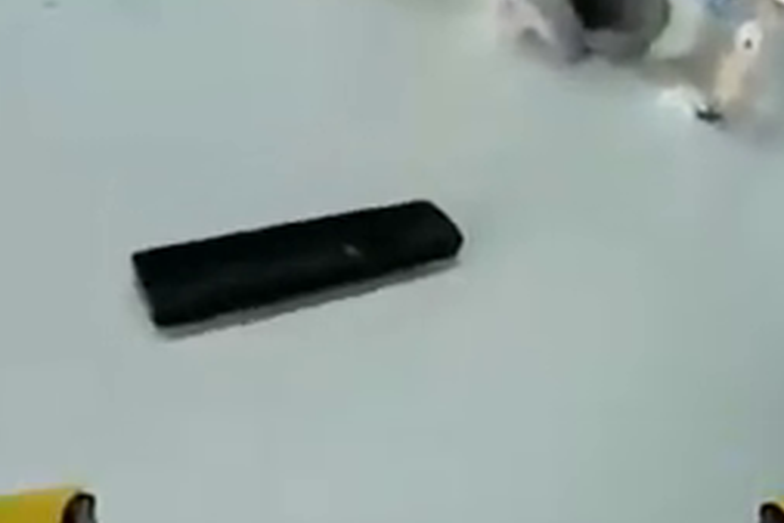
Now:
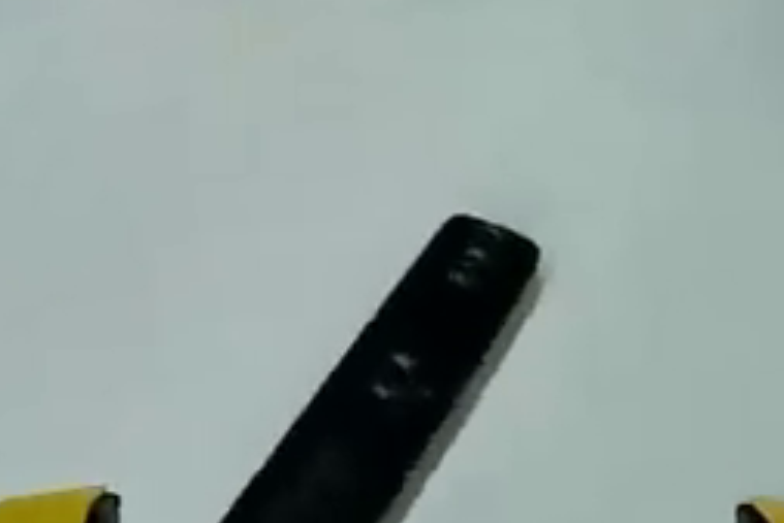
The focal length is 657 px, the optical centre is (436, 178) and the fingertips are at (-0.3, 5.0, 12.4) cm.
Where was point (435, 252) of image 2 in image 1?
[400, 210]
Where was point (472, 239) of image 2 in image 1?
[427, 218]
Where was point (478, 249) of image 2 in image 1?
[428, 221]
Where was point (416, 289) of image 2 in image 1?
[376, 217]
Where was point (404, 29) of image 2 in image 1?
[471, 115]
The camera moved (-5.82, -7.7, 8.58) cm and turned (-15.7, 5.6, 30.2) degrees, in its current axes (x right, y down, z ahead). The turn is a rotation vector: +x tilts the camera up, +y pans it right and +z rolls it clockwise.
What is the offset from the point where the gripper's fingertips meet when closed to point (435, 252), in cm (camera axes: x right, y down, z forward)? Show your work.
In image 1: (400, 210)
Lens distortion: small
With the camera's turn undone = (400, 210) rotated by (15.7, -5.6, -30.2) degrees = (310, 67)
Shift in y = 67 − 252 = -185 px
Pixels from centre = 67 − 178 = -111 px
Depth = (focal length × move down − pixels from centre × move ahead) / shift = (657 × (-7.7) − (-111) × 8.58) / (-185) = (-5058.9 − (-952.38)) / (-185) = -4106.52 / (-185) = 22.2 cm
Right of the camera = (x − centre x) × depth / focal length = (435 − 436) × 22.2 / 657 = 0.0 cm
Down from the camera = (y − centre y) × depth / focal length = (252 − 178) × 22.2 / 657 = 2.5 cm
Offset = (right, down, depth) − fingertips = (0.0, 2.5, 22.2) − (-0.3, 5.0, 12.4) = (0.3, -2.5, 9.8) cm
Between the fingers? no
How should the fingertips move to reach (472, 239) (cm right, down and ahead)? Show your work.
In image 1: (427, 218)
Lens distortion: small
With the camera's turn undone = (427, 218) rotated by (15.7, -5.6, -30.2) degrees = (339, 60)
Shift in y = 60 − 239 = -179 px
Pixels from centre = 60 − 178 = -118 px
Depth = (focal length × move down − pixels from centre × move ahead) / shift = (657 × (-7.7) − (-118) × 8.58) / (-179) = (-5058.9 − (-1012.44)) / (-179) = -4046.46 / (-179) = 22.6 cm
Right of the camera = (x − centre x) × depth / focal length = (472 − 436) × 22.6 / 657 = 1.2 cm
Down from the camera = (y − centre y) × depth / focal length = (239 − 178) × 22.6 / 657 = 2.1 cm
Offset = (right, down, depth) − fingertips = (1.2, 2.1, 22.6) − (-0.3, 5.0, 12.4) = (1.5, -2.9, 10.2) cm
Between the fingers? no
